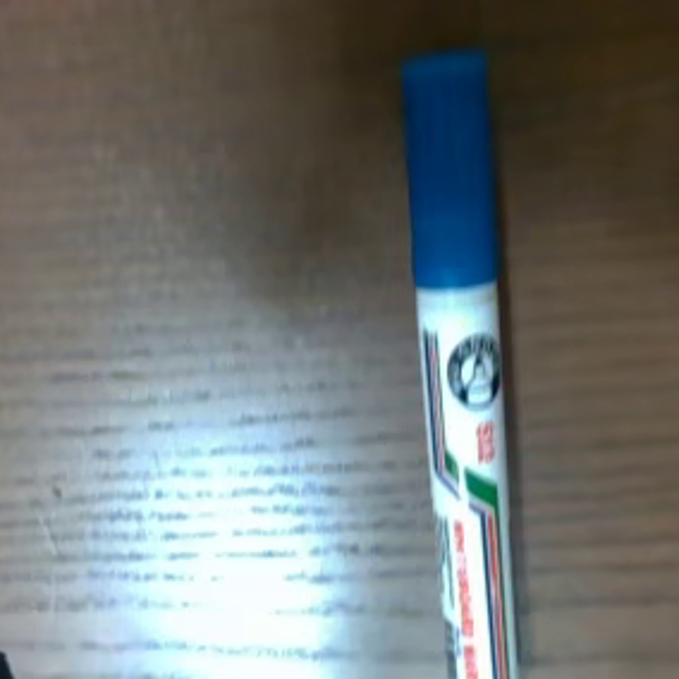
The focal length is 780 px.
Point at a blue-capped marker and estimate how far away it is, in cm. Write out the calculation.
Pixel: (455, 240)
Endpoints: (425, 402), (502, 398)
Apparent size = √((502 − 425)² + (402 − 398)²) = 77 px
Physical size ≈ 1.4 cm
Distance = focal length × physical size / apparent size = 780 × 1.4 / 77 = 14.2 cm
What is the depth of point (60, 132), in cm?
14.5
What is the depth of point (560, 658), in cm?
17.6
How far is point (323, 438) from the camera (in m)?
0.162
